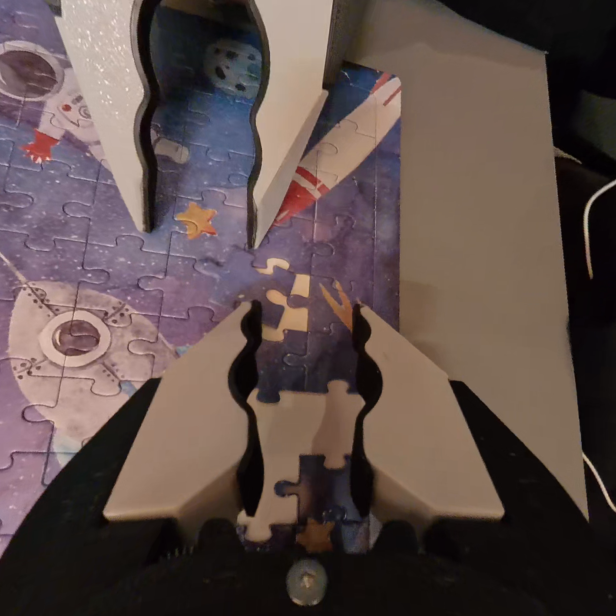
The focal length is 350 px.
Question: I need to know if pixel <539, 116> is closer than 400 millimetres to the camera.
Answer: Yes.

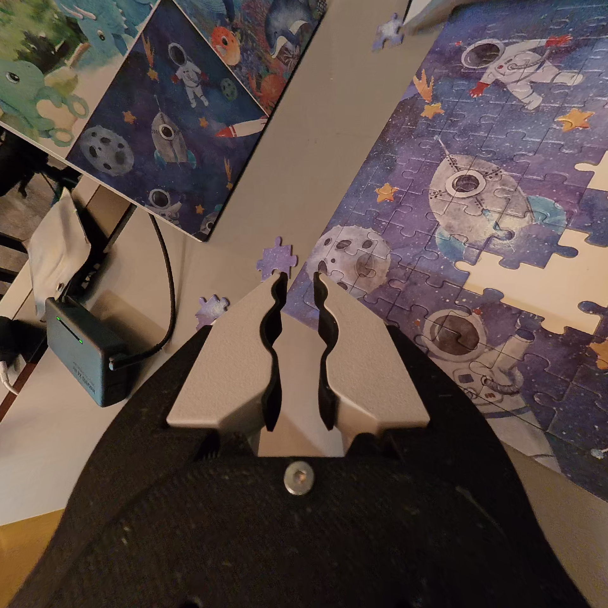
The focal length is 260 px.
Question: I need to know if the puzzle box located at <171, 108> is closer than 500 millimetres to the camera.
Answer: Yes.

